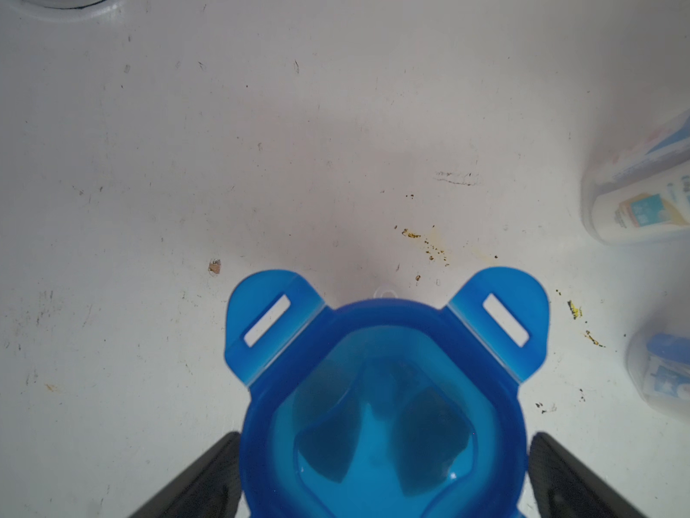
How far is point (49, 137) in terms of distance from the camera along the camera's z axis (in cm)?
26.3

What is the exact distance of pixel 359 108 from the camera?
0.249 m

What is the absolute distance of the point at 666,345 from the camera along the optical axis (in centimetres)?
18.8

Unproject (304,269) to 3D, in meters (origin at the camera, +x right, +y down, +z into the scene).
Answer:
(-0.031, 0.009, 0.238)

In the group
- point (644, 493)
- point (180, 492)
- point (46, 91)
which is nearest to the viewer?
point (180, 492)

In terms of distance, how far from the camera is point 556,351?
216mm

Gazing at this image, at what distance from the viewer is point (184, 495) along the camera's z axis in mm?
65

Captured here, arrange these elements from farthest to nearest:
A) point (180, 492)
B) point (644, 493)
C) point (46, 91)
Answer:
point (46, 91)
point (644, 493)
point (180, 492)

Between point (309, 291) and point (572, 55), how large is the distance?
0.305 m

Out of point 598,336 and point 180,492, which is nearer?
point 180,492

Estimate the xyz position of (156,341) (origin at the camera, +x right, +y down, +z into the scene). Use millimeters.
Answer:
(-147, 62, 240)

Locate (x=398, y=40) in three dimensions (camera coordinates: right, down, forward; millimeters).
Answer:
(47, -172, 253)

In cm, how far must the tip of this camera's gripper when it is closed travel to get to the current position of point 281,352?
4.1

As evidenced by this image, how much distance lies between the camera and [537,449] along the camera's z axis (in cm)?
7.7

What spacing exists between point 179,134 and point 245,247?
0.338 ft

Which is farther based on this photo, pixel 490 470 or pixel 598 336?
pixel 598 336

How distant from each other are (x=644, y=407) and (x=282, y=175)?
344mm

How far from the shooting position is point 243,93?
25.7 cm

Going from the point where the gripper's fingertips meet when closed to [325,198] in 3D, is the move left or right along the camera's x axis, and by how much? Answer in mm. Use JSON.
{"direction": "left", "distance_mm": 23}

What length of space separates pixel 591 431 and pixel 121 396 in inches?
14.68

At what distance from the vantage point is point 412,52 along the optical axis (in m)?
0.251

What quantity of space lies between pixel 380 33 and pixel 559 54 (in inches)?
6.04

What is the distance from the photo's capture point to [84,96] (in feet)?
0.870

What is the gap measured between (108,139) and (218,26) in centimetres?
12.5

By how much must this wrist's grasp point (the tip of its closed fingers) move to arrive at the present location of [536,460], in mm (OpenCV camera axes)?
(46, -1, -15)

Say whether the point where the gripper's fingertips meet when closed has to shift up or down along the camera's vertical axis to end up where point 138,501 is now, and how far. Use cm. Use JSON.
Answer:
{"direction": "down", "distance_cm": 11.9}

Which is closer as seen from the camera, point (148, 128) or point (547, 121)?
point (547, 121)
